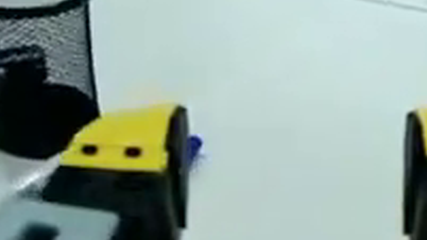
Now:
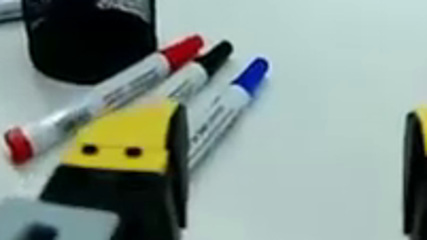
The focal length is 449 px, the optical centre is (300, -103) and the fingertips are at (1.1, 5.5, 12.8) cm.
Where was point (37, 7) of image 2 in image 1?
out of view
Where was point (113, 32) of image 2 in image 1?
[60, 108]
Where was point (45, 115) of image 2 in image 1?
[0, 188]
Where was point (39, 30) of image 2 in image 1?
out of view
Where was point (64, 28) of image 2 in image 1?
[13, 108]
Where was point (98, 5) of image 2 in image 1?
[47, 79]
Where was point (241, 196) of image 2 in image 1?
out of view
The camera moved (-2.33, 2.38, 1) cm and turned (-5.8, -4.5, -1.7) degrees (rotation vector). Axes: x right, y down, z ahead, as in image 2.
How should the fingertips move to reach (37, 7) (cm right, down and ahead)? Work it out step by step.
Match in image 1: out of view, so can't triangulate
Depth ≈ 19.4 cm
Right of the camera ≈ -13.3 cm
Down from the camera ≈ 5.6 cm
From the fingertips = (right, down, depth) − fingertips = (-13.3, 5.6, 19.4) − (1.1, 5.5, 12.8) = (-14.4, 0.1, 6.6) cm
Would the fingertips close on that exact spot? no
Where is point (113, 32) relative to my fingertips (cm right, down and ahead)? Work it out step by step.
Match in image 1: (60, 108)
Lens distortion: too large to triangulate
Depth ≈ 20.9 cm
Right of the camera ≈ -9.6 cm
Down from the camera ≈ 7.0 cm
From the fingertips = (right, down, depth) − fingertips = (-9.6, 7.0, 20.9) − (1.1, 5.5, 12.8) = (-10.7, 1.5, 8.1) cm
Would the fingertips close on that exact spot? no
